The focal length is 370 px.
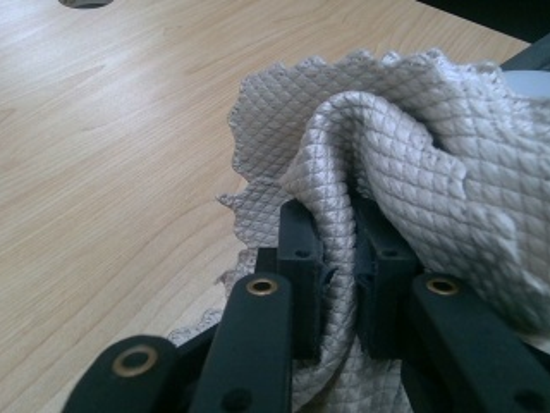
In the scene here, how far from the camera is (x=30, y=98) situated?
0.26 meters

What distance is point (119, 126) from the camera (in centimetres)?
25.3

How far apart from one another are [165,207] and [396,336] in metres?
0.17

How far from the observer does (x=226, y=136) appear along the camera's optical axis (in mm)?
254

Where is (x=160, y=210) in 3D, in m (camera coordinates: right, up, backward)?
(-0.064, -0.002, -0.213)

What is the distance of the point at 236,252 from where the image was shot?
20.0 cm

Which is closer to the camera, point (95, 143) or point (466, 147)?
point (466, 147)

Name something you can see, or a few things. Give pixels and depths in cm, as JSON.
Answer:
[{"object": "crumpled beige quilted cloth", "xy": [444, 172], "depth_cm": 7.3}]

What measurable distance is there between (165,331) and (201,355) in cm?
11.4

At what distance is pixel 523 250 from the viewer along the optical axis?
0.218 ft

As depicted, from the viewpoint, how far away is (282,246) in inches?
3.20

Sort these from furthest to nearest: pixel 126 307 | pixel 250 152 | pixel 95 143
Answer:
pixel 95 143 > pixel 126 307 > pixel 250 152

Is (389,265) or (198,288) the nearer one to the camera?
(389,265)

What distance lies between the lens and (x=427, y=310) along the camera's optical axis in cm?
6.3

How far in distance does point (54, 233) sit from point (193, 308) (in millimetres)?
87

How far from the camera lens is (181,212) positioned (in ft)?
0.70

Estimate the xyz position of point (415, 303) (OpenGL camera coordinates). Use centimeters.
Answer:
(2.6, -1.8, -6.8)

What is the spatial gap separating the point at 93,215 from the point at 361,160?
0.554ft
